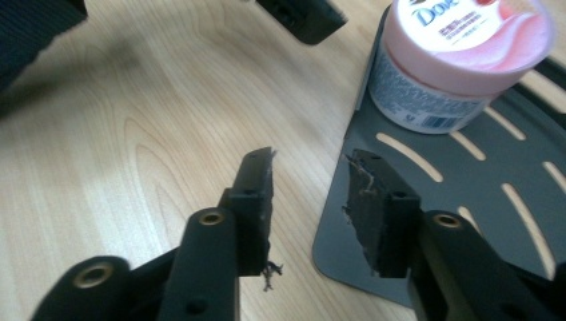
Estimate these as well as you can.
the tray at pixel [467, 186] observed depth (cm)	20.6
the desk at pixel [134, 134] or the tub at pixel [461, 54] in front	tub
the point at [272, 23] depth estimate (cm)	28.0
